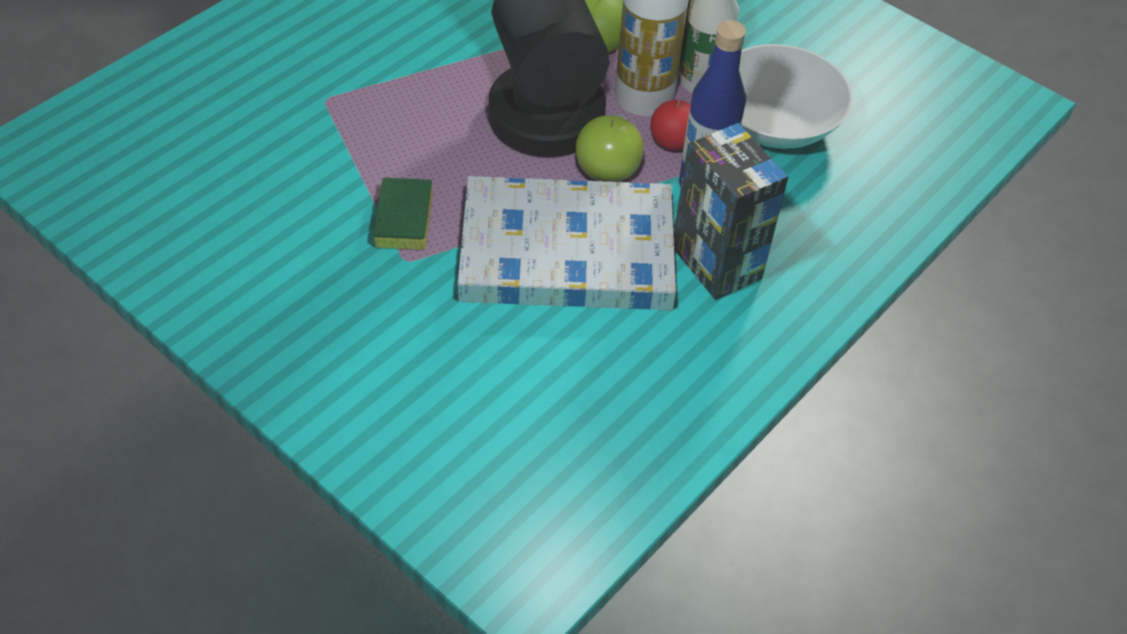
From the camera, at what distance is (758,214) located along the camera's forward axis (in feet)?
4.206

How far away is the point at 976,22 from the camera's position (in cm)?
304.9

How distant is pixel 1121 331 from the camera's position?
247.6 cm

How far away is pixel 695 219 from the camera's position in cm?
133.3

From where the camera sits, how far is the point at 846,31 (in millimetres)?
1658

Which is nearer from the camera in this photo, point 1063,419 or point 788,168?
point 788,168

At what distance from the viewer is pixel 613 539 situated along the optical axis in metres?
1.186

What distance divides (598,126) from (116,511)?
1227 millimetres

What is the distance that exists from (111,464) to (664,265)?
1.292 m

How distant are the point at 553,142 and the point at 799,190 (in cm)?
29.9

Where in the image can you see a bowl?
(791,96)

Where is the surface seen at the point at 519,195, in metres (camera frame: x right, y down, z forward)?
(-0.050, -0.139, 1.412)

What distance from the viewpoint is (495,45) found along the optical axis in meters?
1.616

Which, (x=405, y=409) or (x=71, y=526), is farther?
(x=71, y=526)

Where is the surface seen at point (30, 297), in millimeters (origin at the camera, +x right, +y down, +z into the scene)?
(-1046, -39, 2430)

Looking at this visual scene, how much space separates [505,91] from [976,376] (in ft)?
4.264

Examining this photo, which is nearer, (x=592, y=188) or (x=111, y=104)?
(x=592, y=188)

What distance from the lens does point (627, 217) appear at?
4.583 feet

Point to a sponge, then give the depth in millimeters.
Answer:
(403,213), 1398 millimeters
